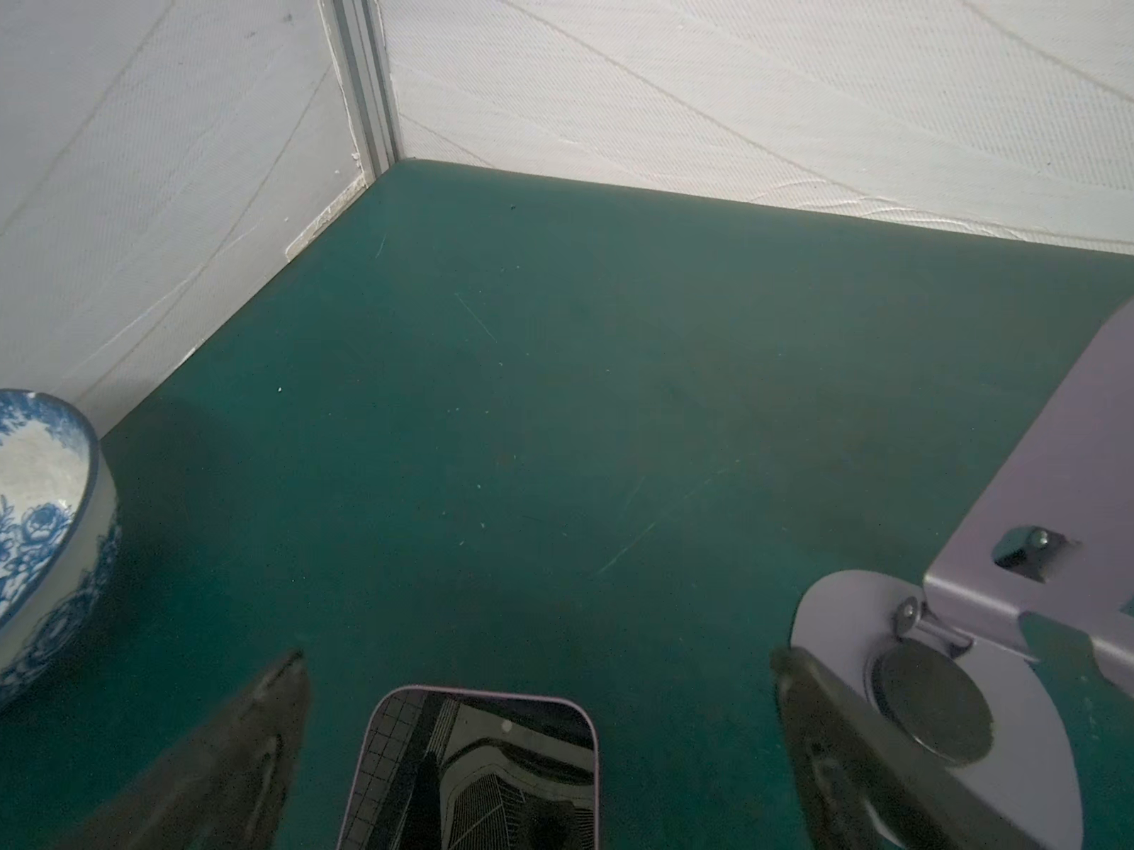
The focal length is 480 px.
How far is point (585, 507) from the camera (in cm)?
20.2
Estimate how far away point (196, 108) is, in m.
0.288
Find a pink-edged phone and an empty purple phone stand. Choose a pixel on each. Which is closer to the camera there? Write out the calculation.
Pink-edged phone: at (478, 766), depth ≈ 14.4 cm
Empty purple phone stand: at (1081, 515), depth ≈ 10.8 cm
Comparison: 10.8 < 14.4
Closer to the camera: empty purple phone stand
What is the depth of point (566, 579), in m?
0.183
